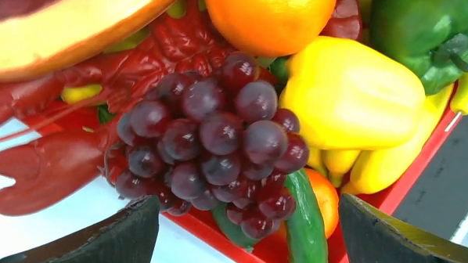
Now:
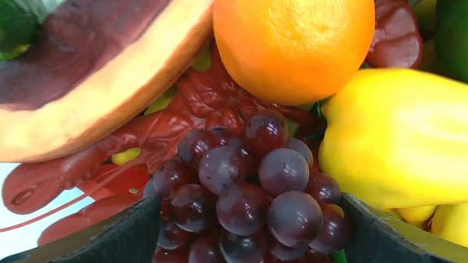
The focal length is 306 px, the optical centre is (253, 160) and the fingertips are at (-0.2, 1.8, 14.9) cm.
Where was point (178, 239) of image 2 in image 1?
[154, 167]
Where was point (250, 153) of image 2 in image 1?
[225, 89]
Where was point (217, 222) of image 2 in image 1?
[200, 145]
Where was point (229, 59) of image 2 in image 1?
[218, 6]
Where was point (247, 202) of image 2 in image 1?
[228, 126]
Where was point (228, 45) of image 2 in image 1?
out of view
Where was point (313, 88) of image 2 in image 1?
[286, 42]
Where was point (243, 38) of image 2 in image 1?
out of view
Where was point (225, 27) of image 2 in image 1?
out of view
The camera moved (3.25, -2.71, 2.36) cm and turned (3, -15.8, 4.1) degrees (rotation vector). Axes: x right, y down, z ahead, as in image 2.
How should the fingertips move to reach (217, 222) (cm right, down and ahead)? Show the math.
Same point in image 1: (200, 145)
Lens distortion: small
With the camera's turn undone = (200, 145) rotated by (-3, 15.8, -4.1) degrees = (285, 162)
Parallax in x = 285 − 217 = 68 px
Pixels from centre = 285 − 253 = 32 px
Depth = (focal length × move right − pixels from centre × move ahead) / parallax = (306 × 3.25 − 32 × 2.36) / 68 = (994.5 − 75.52) / 68 = 918.98 / 68 = 13.5 cm
Right of the camera = (x − centre x) × depth / focal length = (217 − 253) × 13.5 / 306 = -1.6 cm
Down from the camera = (y − centre y) × depth / focal length = (222 − 160) × 13.5 / 306 = 2.7 cm
Offset = (right, down, depth) − fingertips = (-1.6, 2.7, 13.5) − (-0.2, 1.8, 14.9) = (-1.4, 0.9, -1.4) cm
Would closing now pinch that exact spot? yes
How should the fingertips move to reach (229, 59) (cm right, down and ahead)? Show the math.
Same point in image 1: (218, 6)
Lens distortion: small
With the camera's turn undone = (218, 6) rotated by (-3, 15.8, -4.1) degrees = (293, 25)
Parallax in x = 293 − 229 = 64 px
Pixels from centre = 293 − 253 = 40 px
Depth = (focal length × move right − pixels from centre × move ahead) / parallax = (306 × 3.25 − 40 × 2.36) / 64 = (994.5 − 94.4) / 64 = 900.1 / 64 = 14.1 cm
Right of the camera = (x − centre x) × depth / focal length = (229 − 253) × 14.1 / 306 = -1.1 cm
Down from the camera = (y − centre y) × depth / focal length = (59 − 160) × 14.1 / 306 = -4.7 cm
Offset = (right, down, depth) − fingertips = (-1.1, -4.7, 14.1) − (-0.2, 1.8, 14.9) = (-0.9, -6.5, -0.8) cm
Would closing now pinch that exact spot? no
